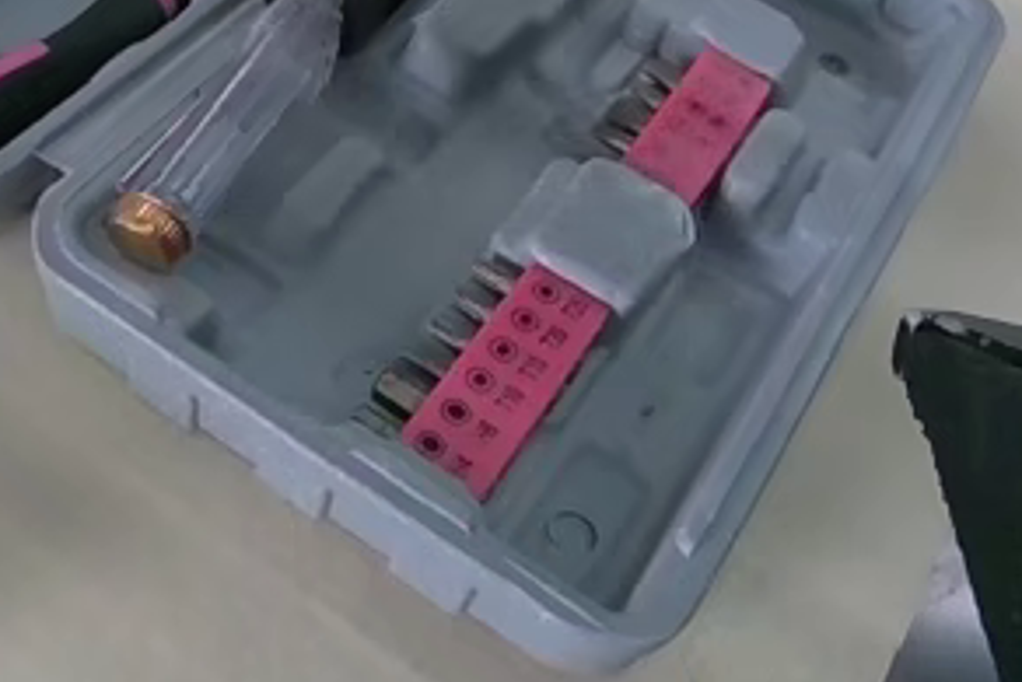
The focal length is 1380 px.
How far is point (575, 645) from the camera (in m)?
0.192
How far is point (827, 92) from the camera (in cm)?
29.0
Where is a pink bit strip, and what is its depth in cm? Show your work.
Pixel: (498, 389)
Edge pixels: (466, 348), (549, 407)
Size in pixels = √((549 − 466)² + (407 − 348)²) = 102 px
Actual size ≈ 1.6 cm
Distance from the camera = focal length × actual size ÷ size in pixels = 1380 × 1.6 ÷ 102 = 21.6 cm
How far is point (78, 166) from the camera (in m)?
0.229
